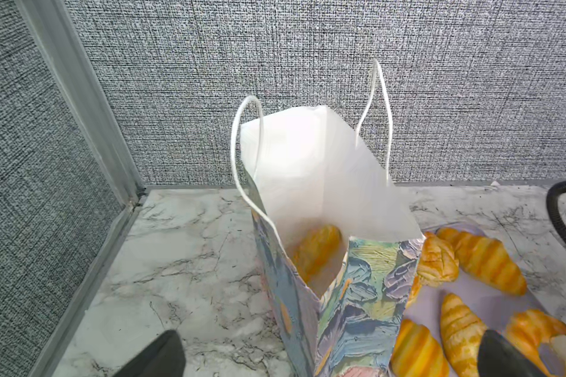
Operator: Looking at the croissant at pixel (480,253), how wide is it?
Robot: Measured across, the croissant at pixel (480,253) comes to 6.7cm.
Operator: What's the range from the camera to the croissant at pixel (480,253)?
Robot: Relative to the camera, the croissant at pixel (480,253) sits at a depth of 49.2cm.
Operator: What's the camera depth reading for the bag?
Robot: From the look of it, the bag is 41.9cm from the camera.
